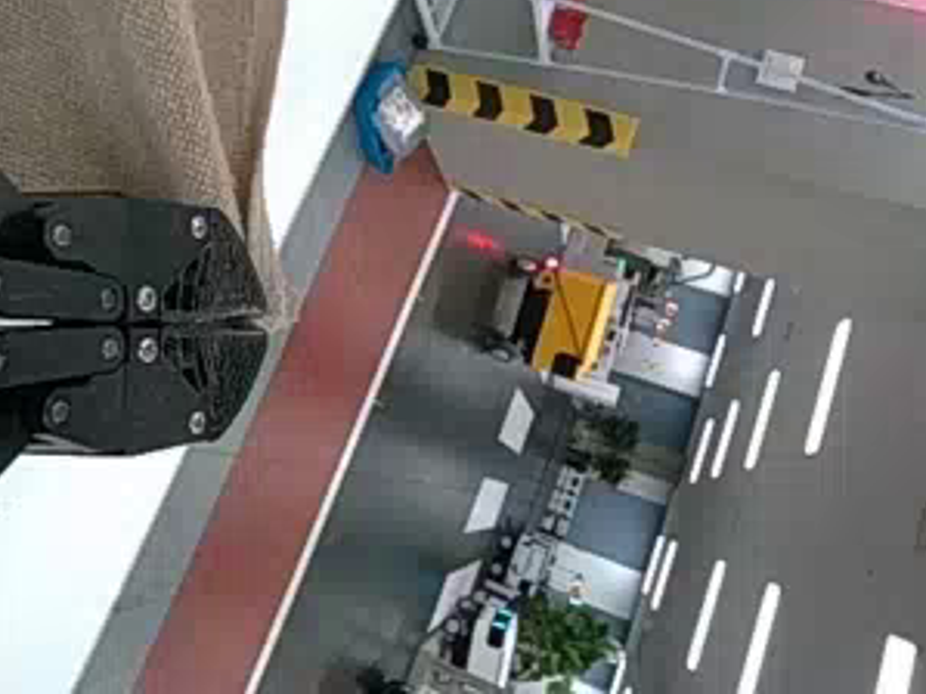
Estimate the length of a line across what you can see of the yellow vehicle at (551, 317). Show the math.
Real size ≈ 70.7 cm
Edge pixels: (536, 369), (565, 271)
Apparent size = √((565 - 536)² + (369 - 271)²) = 102 px
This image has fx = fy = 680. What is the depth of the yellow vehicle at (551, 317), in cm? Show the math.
Depth = focal length × real size / apparent size = 680 × 70.7 / 102 = 471.3 cm
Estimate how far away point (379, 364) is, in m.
3.002
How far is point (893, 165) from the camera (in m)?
1.922
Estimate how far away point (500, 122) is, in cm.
222.4
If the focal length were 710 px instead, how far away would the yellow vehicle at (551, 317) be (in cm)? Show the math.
Depth = focal length × real size / apparent size = 710 × 70.7 / 102 = 492.1 cm
